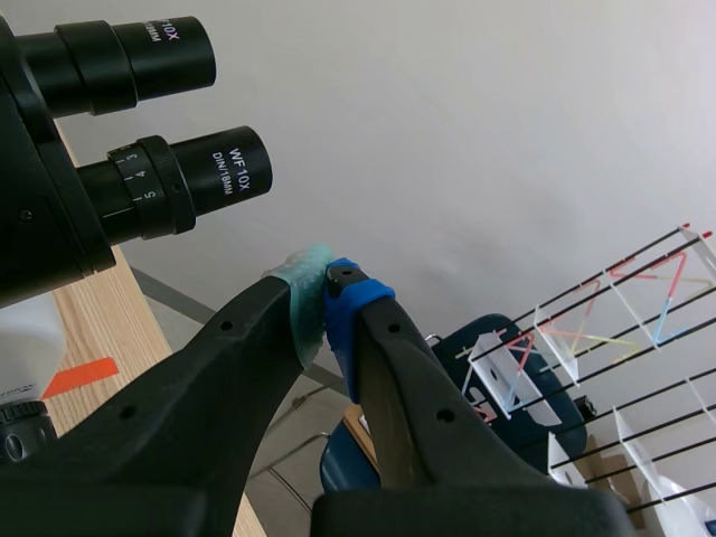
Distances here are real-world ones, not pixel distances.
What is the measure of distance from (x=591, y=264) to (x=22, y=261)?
118.5 cm

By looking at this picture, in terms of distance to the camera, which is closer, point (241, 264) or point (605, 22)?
point (605, 22)

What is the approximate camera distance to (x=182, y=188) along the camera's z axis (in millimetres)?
147

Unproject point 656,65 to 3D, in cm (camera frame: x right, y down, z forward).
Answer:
(55.0, -38.0, 81.6)

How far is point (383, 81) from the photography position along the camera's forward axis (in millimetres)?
893

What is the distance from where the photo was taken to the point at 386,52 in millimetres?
858

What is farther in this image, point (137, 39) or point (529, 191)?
point (529, 191)

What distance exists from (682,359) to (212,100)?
4.238 feet

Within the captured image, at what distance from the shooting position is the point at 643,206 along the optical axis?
991mm

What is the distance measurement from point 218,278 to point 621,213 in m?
1.063

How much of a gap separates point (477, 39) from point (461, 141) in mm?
203

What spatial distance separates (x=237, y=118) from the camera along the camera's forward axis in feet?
3.203

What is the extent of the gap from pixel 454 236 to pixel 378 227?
0.192m

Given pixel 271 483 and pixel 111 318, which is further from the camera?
pixel 271 483

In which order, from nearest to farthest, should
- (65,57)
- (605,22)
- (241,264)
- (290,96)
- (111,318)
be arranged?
1. (65,57)
2. (111,318)
3. (605,22)
4. (290,96)
5. (241,264)

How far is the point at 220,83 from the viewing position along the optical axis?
93.3cm

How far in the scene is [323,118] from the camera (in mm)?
954

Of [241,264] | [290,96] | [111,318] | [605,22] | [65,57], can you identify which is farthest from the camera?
[241,264]

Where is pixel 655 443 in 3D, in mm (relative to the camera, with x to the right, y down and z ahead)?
(780, 478, 1163)

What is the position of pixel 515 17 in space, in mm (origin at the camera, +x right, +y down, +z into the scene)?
(276, -459, 798)

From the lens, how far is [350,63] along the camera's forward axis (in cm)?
87.9

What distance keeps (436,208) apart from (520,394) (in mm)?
460

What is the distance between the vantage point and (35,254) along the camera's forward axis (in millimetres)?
126
